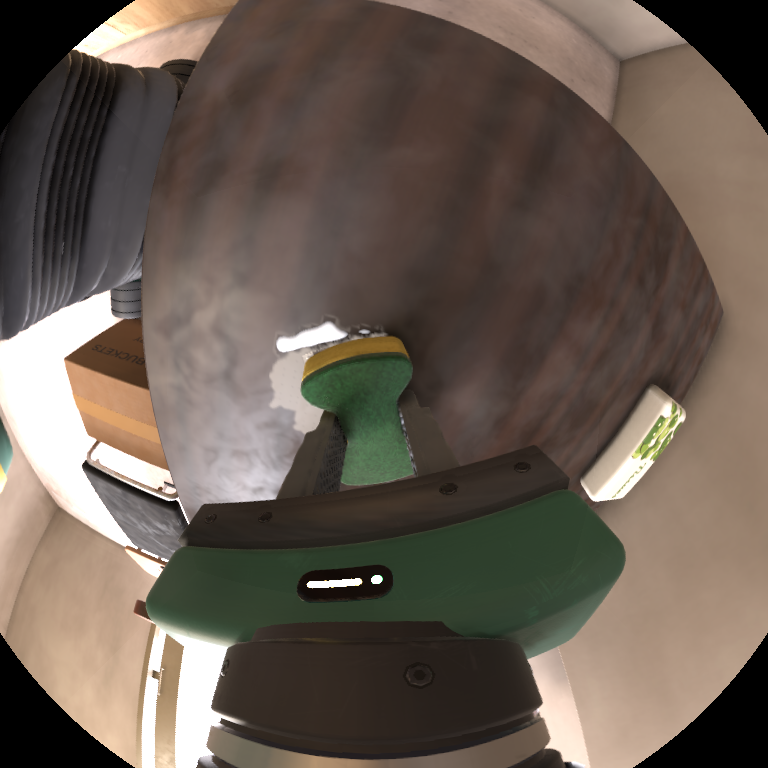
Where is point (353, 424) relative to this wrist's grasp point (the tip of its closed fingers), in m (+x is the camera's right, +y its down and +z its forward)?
(-0.010, 0.004, -0.023)

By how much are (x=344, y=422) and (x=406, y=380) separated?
0.045 metres

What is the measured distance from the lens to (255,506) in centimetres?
7.1

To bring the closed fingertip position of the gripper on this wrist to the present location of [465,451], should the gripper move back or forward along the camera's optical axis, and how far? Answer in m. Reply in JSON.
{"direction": "forward", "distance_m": 0.045}

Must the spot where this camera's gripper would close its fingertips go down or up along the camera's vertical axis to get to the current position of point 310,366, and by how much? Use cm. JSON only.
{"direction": "up", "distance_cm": 3.0}

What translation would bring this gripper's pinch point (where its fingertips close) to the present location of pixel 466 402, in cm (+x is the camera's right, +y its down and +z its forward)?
(7.1, -0.6, 1.7)

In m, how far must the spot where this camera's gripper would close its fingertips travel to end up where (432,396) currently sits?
0.046

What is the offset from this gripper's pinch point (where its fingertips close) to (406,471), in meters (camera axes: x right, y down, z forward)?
(0.024, 0.041, 0.003)

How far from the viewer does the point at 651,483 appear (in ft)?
0.927

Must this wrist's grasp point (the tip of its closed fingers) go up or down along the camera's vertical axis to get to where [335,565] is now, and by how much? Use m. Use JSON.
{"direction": "down", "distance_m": 0.016}

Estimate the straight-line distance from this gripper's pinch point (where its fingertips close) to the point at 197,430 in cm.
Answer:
15.1

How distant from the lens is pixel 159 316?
142 mm

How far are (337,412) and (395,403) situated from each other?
34 millimetres

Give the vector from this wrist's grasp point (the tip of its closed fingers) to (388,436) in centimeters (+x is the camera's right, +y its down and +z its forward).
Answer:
(1.1, 1.2, -1.6)

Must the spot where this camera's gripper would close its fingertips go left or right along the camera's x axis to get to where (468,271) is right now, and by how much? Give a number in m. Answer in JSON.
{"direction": "right", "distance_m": 0.059}

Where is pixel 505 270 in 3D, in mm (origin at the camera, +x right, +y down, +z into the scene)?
(76, -71, 151)

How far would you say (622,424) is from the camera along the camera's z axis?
0.242 metres

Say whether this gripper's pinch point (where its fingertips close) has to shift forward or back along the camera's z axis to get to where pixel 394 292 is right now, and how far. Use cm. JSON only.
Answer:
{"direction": "back", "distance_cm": 3.0}

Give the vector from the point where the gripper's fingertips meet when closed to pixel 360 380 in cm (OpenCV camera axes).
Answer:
(-0.4, -2.2, -3.8)

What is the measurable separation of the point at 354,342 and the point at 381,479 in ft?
0.322
